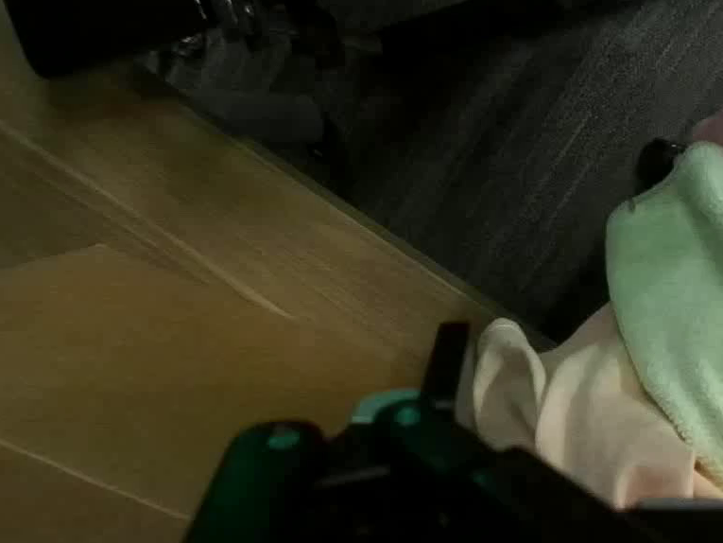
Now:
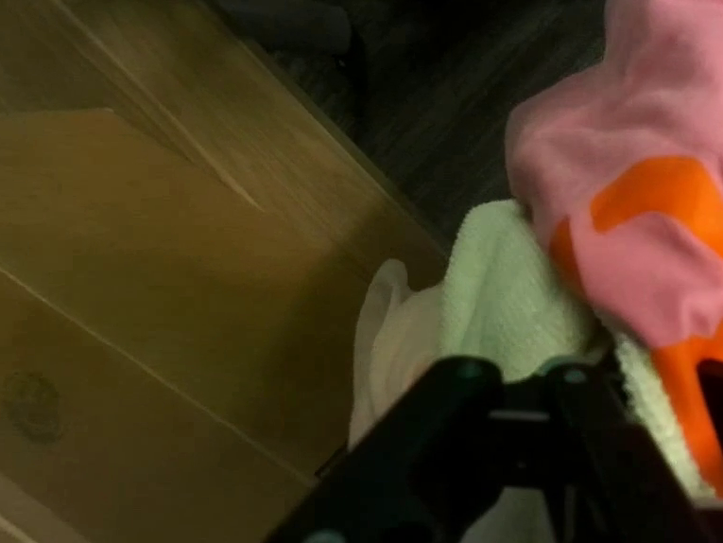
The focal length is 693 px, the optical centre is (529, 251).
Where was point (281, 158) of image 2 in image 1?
[304, 257]
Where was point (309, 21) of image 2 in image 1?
[280, 115]
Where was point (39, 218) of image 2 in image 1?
[59, 383]
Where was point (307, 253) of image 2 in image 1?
[354, 355]
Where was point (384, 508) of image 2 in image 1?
on the gripper
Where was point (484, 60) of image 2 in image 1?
[463, 118]
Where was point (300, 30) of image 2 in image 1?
[272, 126]
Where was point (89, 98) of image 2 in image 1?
[78, 238]
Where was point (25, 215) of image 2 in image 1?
[43, 382]
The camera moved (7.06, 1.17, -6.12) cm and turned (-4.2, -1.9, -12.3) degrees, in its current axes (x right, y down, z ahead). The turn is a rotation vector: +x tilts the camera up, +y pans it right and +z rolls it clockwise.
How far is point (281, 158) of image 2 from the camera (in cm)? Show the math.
Same point in image 1: (304, 257)
Lens distortion: small
With the camera's turn undone = (304, 257) rotated by (4.2, 1.9, 12.3) degrees = (337, 161)
Parallax in x = 337 - 281 = 56 px
Pixels from centre = 337 - 529 = -192 px
Depth = (focal length * move right - pixels from centre * move ahead) / parallax = (693 * 7.06 - (-192) * (-6.12)) / 56 = (4892.58 - 1175.04) / 56 = 3717.54 / 56 = 66.4 cm
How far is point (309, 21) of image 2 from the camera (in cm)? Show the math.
Same point in image 1: (280, 115)
Lens distortion: small
With the camera's turn undone = (280, 115) rotated by (4.2, 1.9, 12.3) degrees = (341, 15)
Parallax in x = 341 - 309 = 32 px
Pixels from centre = 341 - 529 = -188 px
Depth = (focal length * move right - pixels from centre * move ahead) / parallax = (693 * 7.06 - (-188) * (-6.12)) / 32 = (4892.58 - 1150.56) / 32 = 3742.02 / 32 = 116.9 cm
